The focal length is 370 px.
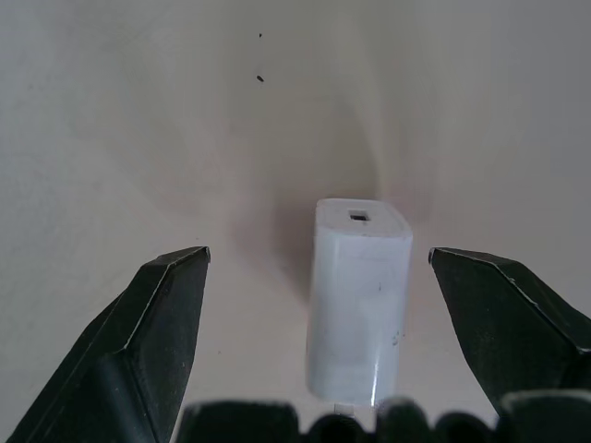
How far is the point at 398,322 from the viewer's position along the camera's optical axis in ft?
0.316

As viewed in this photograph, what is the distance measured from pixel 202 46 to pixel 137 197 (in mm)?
51

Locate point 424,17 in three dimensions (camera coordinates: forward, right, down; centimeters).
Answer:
(10.4, 3.8, -5.8)

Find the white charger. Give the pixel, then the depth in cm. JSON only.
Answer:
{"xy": [358, 301], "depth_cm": 9.3}

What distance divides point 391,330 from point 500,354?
26 mm

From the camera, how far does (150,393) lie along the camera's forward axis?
64 millimetres

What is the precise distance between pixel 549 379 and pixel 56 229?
14.1 centimetres

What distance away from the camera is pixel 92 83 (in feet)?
0.363

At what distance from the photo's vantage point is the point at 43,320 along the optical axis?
133 mm

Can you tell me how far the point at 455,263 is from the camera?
0.091 metres

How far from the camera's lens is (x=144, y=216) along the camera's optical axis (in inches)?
4.77

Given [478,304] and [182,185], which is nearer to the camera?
[478,304]

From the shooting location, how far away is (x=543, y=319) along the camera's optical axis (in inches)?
2.55

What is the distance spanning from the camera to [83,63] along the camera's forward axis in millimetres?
109

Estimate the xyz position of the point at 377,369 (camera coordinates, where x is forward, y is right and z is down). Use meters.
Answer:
(0.095, 0.022, 0.039)

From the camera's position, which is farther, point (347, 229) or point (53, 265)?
point (53, 265)

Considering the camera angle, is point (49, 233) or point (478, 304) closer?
point (478, 304)

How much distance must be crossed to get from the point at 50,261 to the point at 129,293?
8.0 centimetres
